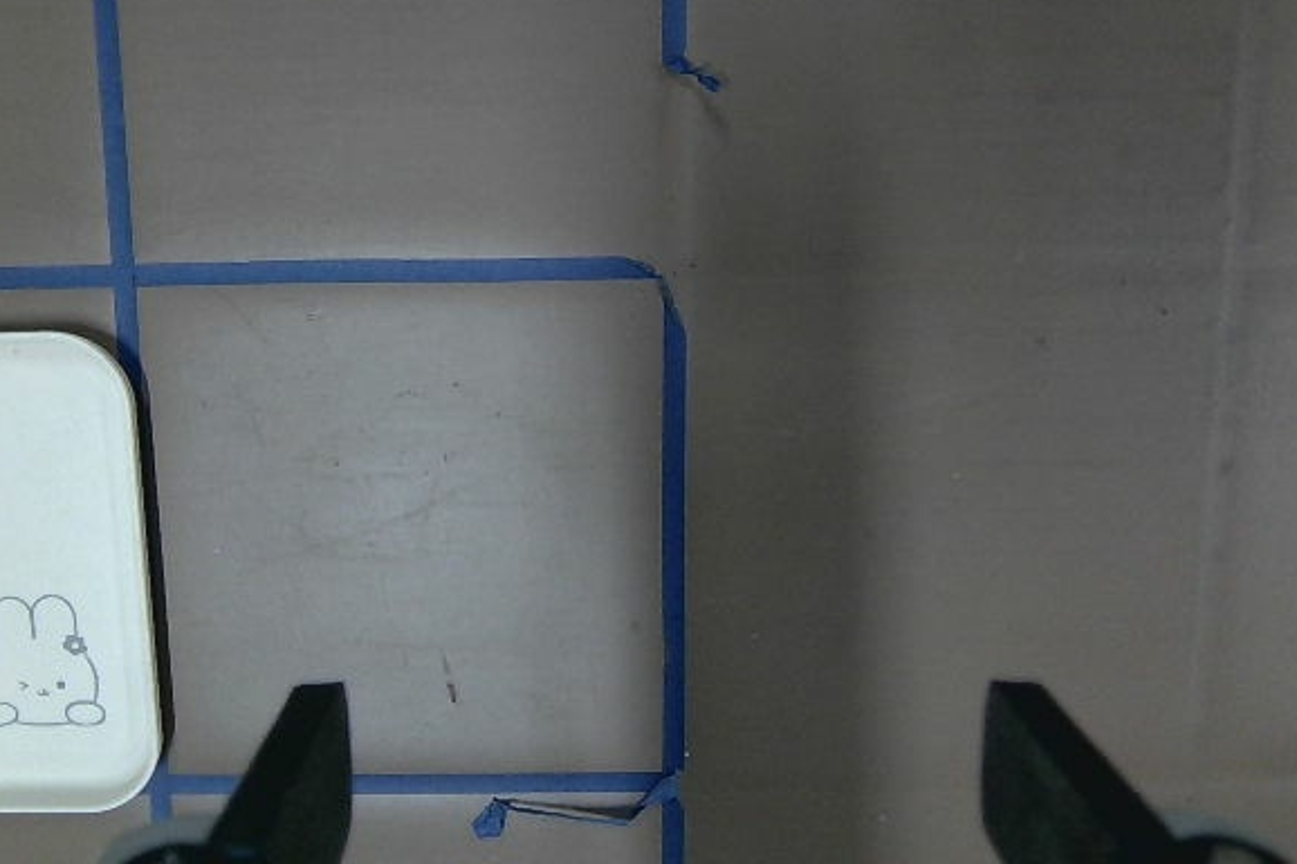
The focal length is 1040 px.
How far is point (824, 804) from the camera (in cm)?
48.5
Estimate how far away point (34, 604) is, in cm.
47.4
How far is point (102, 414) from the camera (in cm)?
46.0
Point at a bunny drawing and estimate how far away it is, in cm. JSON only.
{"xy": [39, 674], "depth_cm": 47.8}
